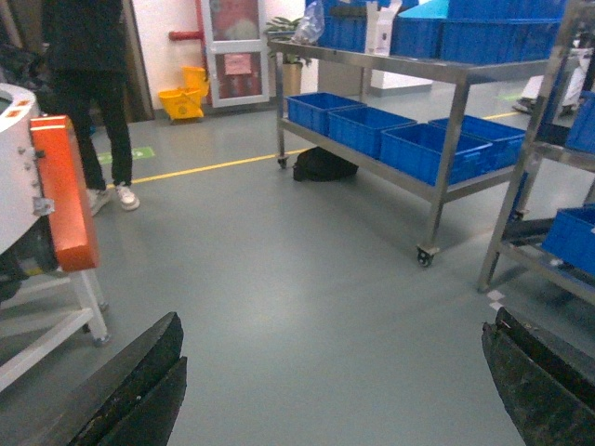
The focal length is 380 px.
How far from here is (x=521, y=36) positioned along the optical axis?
1510mm

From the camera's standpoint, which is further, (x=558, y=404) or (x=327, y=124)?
(x=327, y=124)

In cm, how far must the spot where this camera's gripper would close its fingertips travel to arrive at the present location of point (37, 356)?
140.0

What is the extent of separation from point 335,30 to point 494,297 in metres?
1.669

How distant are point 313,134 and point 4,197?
70.66 inches

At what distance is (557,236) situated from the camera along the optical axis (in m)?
1.417

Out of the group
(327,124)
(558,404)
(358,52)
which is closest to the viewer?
(558,404)

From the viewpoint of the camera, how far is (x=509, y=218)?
4.809 ft

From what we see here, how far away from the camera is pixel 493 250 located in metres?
1.545

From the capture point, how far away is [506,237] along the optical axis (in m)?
1.539

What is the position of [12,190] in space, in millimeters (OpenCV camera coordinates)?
(-700, -103, 888)

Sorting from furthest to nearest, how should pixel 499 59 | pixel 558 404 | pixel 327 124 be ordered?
pixel 327 124 > pixel 499 59 > pixel 558 404

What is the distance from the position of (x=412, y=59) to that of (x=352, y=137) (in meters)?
0.511

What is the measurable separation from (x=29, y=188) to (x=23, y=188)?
2.3 centimetres

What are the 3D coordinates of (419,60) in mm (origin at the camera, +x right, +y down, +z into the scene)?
(504, -769, 1664)

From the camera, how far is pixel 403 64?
5.298 ft

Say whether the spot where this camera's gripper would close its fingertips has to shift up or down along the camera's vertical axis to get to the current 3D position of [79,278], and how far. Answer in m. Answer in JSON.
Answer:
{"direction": "down", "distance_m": 0.131}

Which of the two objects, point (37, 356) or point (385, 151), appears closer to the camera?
point (37, 356)

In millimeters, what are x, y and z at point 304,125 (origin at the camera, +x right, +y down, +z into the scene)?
(-13, -717, 2508)

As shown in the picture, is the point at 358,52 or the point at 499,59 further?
the point at 358,52

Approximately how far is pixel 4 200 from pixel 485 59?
69.33 inches

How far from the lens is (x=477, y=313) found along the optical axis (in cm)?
155.5

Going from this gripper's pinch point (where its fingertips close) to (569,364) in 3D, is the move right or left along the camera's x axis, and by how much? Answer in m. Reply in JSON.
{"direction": "right", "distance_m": 0.047}

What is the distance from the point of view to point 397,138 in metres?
1.818

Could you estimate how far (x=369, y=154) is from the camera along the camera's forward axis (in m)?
2.019

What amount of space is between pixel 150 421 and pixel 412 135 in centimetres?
215.6

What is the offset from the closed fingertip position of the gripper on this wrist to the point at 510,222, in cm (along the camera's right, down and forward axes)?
(83.2, -6.6, 143.9)
